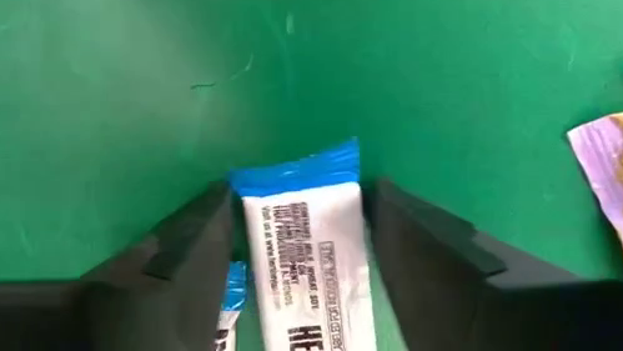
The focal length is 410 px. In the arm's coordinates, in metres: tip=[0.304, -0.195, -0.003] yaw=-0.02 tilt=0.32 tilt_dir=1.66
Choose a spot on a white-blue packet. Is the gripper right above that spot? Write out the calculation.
White-blue packet: at (309, 239)
Where the gripper would land: (305, 195)
Error right in the image: about 0.000 m
Error up in the image: about -0.010 m
Image right, in the arm's axes = (cos(yaw), sin(yaw)) = (cos(-0.02), sin(-0.02)) = (1.000, -0.020)
Image up, in the arm's axes = (-sin(yaw), cos(yaw)) = (0.020, 1.000)
Move = error right * image right + error up * image up = 0.000 * (1.000, -0.020) + (-0.010) * (0.020, 1.000) = (0.000, -0.010) m
New position = tip + move = (0.304, -0.195) + (0.000, -0.010) = (0.304, -0.205) m
Length of the move = sqrt(0.000^2 + (-0.010)^2) = 0.010 m
Lined up (within 0.02 m)? 0.010 < 0.02, so yes
